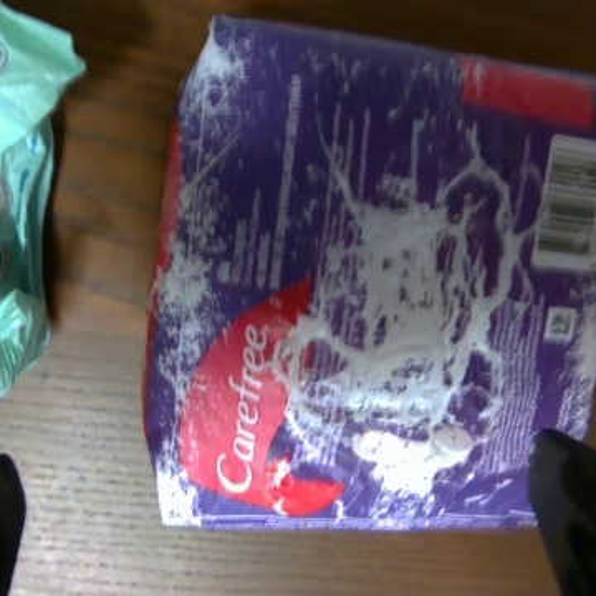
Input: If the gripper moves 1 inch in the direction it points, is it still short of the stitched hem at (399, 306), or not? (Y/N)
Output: I don't see the stitched hem anywhere in the frame.
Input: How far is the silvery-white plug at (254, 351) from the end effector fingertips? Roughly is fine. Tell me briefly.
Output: No silvery-white plug in view, so I can't say.
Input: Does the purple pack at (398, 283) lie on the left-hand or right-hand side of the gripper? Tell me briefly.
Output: Right, as far as I can tell.
